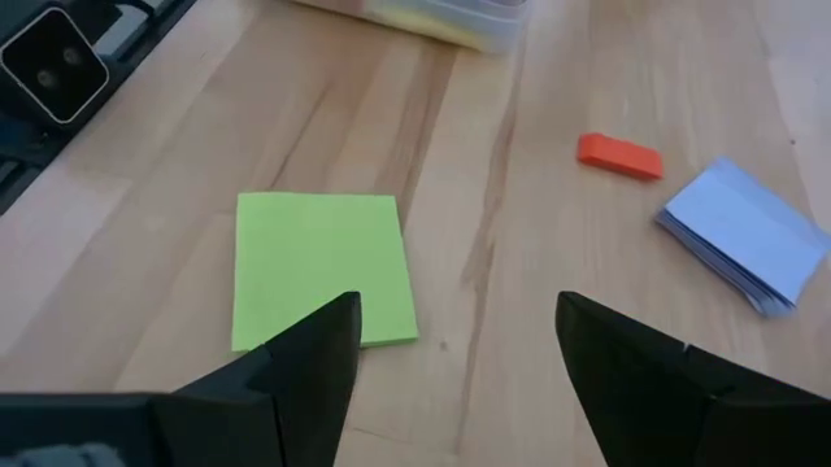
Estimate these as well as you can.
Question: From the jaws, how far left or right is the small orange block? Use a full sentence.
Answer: In the left-right direction, the small orange block is displaced from the claw by 10.2 cm to the right.

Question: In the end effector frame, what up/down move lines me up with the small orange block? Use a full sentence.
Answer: The up/down offset of the small orange block from the tool axis, in the tool frame, is 1.4 cm up.

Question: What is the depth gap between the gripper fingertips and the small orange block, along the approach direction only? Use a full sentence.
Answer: Depth-wise, along the approach, the small orange block lies in front of the fingers by 15.5 cm.

